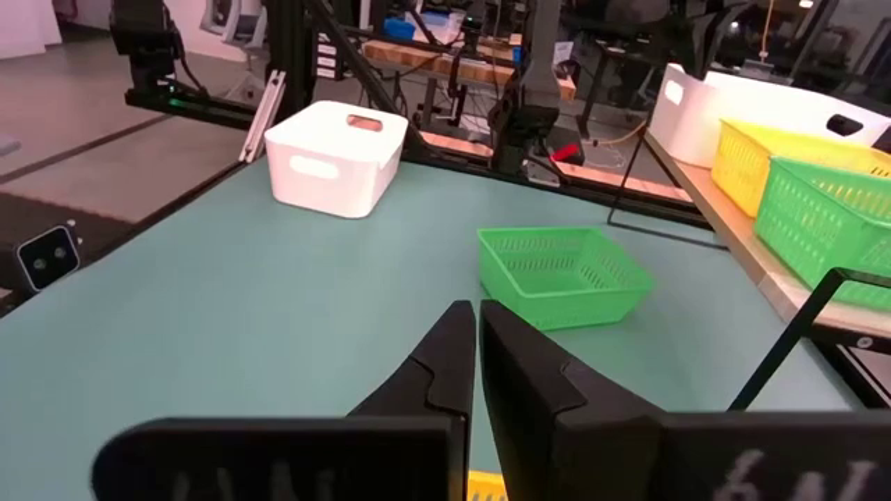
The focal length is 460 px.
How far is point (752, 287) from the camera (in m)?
0.579
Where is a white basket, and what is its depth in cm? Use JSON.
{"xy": [329, 187], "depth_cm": 52.7}
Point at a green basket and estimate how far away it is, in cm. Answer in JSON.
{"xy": [558, 273], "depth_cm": 52.2}
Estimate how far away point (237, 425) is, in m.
0.036
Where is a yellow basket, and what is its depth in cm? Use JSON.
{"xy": [753, 144], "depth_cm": 37.1}
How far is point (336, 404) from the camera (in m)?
0.327
